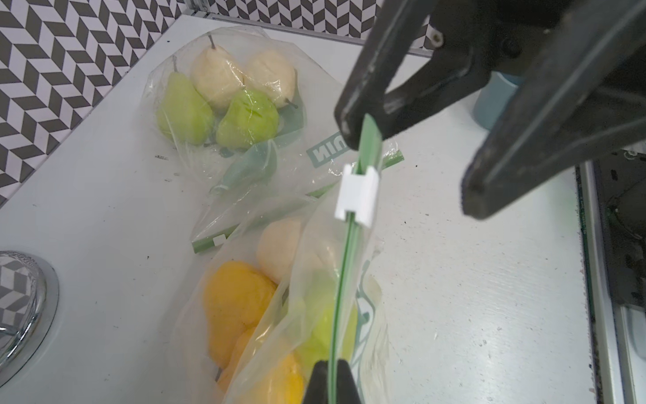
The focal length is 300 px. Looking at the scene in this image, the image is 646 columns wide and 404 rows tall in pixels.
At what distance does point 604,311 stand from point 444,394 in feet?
0.588

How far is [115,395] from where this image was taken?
0.903 ft

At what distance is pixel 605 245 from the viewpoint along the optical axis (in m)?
0.337

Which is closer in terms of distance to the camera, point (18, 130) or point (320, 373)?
point (320, 373)

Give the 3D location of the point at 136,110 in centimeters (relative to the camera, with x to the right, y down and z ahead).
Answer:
(-29.9, -13.8, 45.2)

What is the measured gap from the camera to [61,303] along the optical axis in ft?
1.028

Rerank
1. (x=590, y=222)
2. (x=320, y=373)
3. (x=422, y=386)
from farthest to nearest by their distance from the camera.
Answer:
(x=590, y=222) > (x=422, y=386) > (x=320, y=373)

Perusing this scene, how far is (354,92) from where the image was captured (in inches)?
3.56

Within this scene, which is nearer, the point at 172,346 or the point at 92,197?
the point at 172,346

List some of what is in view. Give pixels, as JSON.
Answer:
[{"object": "white slider", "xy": [357, 196]}, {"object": "green zip strip", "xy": [343, 281]}]

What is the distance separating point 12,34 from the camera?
34.3cm

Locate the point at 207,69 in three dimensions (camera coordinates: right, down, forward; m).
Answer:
(-0.144, -0.153, 0.354)

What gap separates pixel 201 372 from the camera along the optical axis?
11.17 inches

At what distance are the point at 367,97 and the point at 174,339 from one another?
30.8 cm

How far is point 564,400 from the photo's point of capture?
28.0 centimetres

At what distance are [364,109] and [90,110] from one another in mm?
548

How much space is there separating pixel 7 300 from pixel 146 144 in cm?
22.4

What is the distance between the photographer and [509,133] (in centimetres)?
7.1
